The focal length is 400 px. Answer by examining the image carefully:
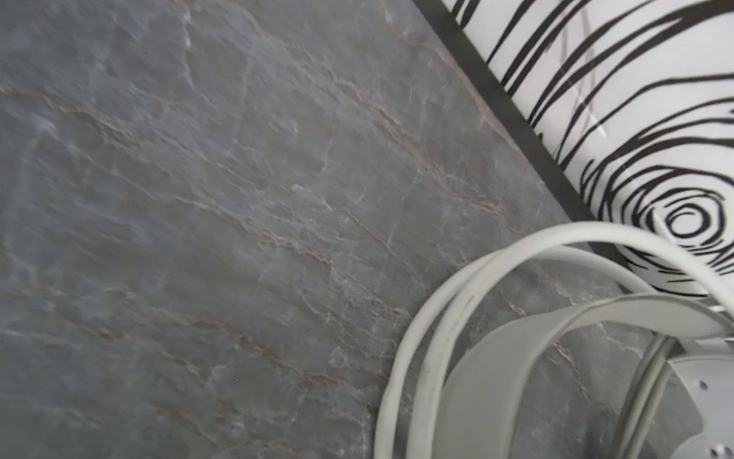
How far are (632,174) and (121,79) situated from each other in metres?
0.239

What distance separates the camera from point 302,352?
0.127 meters

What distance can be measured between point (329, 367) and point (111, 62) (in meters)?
0.108

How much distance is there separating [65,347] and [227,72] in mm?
90

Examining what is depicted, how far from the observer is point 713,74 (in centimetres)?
18.1

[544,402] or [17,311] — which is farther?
[544,402]

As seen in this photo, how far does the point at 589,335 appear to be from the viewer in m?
0.189

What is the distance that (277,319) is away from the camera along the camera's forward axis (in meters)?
0.125

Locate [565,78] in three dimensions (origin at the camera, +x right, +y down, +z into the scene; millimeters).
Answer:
(102, -71, 214)

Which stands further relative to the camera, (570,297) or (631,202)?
(631,202)

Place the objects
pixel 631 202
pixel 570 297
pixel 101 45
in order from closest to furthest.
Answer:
1. pixel 101 45
2. pixel 570 297
3. pixel 631 202

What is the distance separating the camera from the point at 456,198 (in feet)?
0.558

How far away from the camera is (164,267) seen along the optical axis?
0.115 meters

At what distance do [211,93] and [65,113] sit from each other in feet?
0.131

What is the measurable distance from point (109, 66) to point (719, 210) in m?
0.274

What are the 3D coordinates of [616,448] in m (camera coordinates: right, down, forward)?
(0.112, 0.092, 0.171)

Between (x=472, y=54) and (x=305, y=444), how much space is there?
193mm

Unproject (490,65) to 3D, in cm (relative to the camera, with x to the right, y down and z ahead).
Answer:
(6.7, -8.2, 22.7)

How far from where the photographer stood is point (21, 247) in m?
0.101

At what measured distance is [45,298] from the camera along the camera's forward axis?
0.330ft

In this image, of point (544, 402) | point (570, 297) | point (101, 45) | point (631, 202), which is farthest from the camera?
point (631, 202)

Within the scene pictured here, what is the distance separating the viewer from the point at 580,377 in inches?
7.15

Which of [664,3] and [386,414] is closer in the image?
[386,414]
